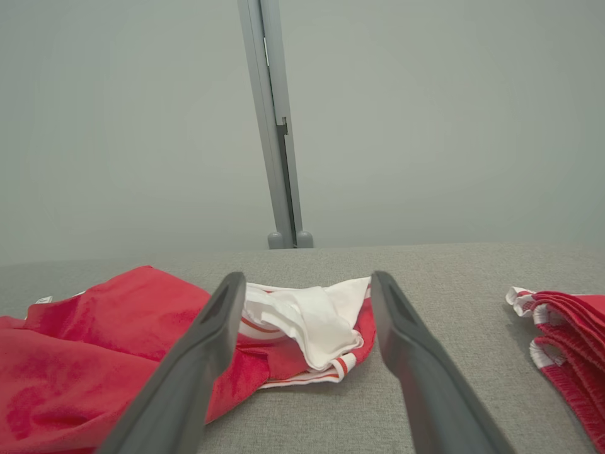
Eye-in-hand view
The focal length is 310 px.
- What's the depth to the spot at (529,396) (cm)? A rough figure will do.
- 21 cm, roughly.
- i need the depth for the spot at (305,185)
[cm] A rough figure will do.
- It's roughly 73 cm from the lens.
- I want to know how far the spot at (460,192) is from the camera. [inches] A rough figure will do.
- I'd say 27 in.
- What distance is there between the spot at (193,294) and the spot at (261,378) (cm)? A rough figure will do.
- ~12 cm
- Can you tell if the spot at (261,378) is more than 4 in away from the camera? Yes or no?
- yes
